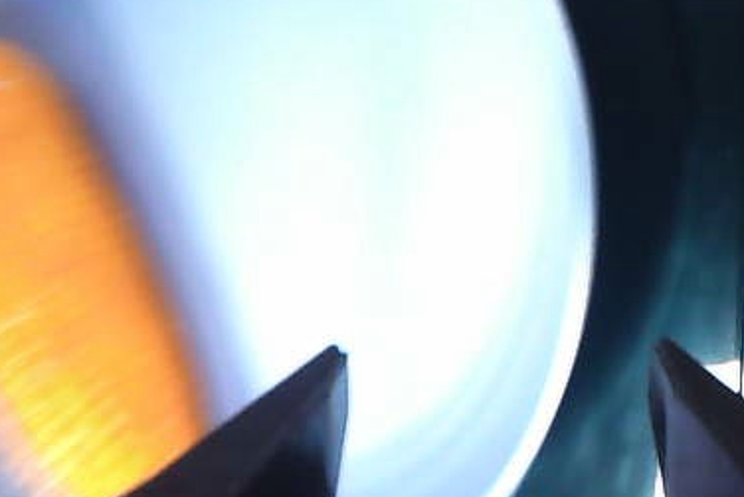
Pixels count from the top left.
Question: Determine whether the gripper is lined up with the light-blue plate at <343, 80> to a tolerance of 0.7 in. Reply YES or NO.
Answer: NO

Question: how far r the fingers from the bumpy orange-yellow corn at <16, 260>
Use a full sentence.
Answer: Distance from the claw tips to the bumpy orange-yellow corn at <16, 260> is estimated at 5.3 in.

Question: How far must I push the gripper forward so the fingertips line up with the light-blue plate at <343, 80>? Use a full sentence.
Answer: For the fingertips to be even with the light-blue plate at <343, 80>, the arm must advance 3.4 in.

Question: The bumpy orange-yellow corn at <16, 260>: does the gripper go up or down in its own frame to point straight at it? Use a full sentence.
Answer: In gripper coordinates, pointing straight at the bumpy orange-yellow corn at <16, 260> requires the gripper to move down.

